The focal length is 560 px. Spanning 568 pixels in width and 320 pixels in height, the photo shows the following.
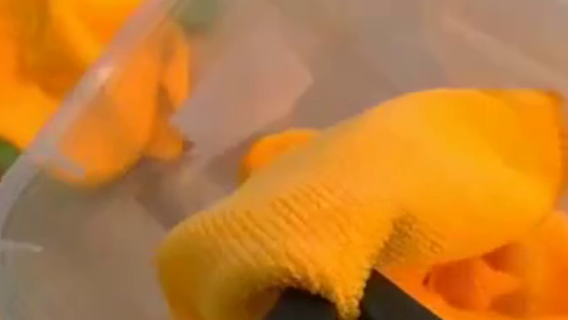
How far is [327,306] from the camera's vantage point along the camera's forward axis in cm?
8.2

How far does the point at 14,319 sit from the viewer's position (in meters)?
0.191

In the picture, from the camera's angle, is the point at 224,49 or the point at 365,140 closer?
the point at 365,140

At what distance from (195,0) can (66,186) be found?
8.7 centimetres

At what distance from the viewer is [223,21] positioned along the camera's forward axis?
22.9 centimetres

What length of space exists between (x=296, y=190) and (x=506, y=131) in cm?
7.7

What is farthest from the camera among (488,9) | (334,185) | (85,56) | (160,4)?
(85,56)

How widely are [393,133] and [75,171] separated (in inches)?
5.64

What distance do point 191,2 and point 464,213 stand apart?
0.135 meters

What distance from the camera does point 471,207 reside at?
0.415ft

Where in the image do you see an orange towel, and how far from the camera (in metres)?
(419,173), 0.120 metres

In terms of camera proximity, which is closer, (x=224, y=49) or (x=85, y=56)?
(x=224, y=49)

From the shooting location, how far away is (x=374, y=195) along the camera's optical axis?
0.108 meters

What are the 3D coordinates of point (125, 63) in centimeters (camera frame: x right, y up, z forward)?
(-5.8, 3.5, 21.0)

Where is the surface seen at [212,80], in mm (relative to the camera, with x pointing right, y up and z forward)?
(-30, 34, 244)

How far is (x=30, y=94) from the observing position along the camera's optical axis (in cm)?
35.5

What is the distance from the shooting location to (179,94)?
0.779 feet

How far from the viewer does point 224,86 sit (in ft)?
0.824
